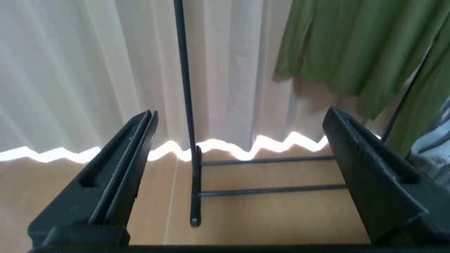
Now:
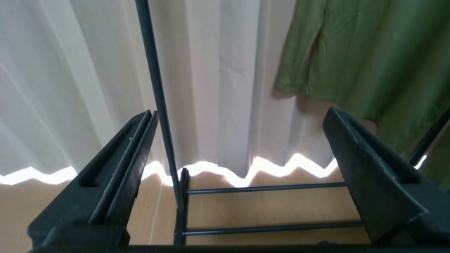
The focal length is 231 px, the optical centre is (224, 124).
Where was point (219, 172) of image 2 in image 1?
[227, 149]
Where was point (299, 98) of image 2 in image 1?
[295, 81]
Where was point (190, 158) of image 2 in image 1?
[202, 136]
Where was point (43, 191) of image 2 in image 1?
[71, 169]
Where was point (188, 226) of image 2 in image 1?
[202, 190]
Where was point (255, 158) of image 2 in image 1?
[258, 136]
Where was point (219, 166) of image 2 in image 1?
[227, 142]
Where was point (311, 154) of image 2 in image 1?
[306, 132]
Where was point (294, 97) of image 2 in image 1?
[291, 79]
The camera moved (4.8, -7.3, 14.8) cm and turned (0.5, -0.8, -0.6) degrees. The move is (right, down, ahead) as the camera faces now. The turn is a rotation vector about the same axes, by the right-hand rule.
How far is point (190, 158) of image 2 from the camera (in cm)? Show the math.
Same point in image 1: (202, 136)
Lens distortion: small
Without the rotation = (202, 136) rotated by (-0.5, 0.8, 0.6) degrees = (205, 138)
Disparity in y = 138 − 158 = -20 px
Pixels from centre = 138 − 124 = 14 px
Depth = (focal length × move down − pixels from centre × move ahead) / disparity = (231 × (-7.3) − 14 × 14.8) / (-20) = (-1686.3 − 207.2) / (-20) = -1893.5 / (-20) = 94.7 cm
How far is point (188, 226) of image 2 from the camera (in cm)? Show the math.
Same point in image 1: (202, 190)
Lens distortion: small
Without the rotation = (202, 190) rotated by (-0.5, 0.8, 0.6) degrees = (204, 192)
Disparity in y = 192 − 226 = -34 px
Pixels from centre = 192 − 124 = 68 px
Depth = (focal length × move down − pixels from centre × move ahead) / disparity = (231 × (-7.3) − 68 × 14.8) / (-34) = (-1686.3 − 1006.4) / (-34) = -2692.7 / (-34) = 79.2 cm
